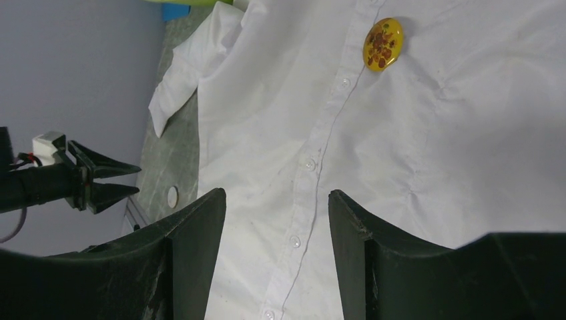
depth at the spot at (102, 297) (millimetres):
54
the spot at (438, 31) to the spot at (102, 297) straight line (millimetres):
261
the spot at (59, 33) vs the spot at (260, 193) farther:
spot at (59, 33)
sensor-to-spot at (441, 21) distance (millimetres):
223
farther from lens, the spot at (438, 31) or the spot at (189, 60):
spot at (189, 60)
depth at the spot at (402, 93) (millimetres):
241
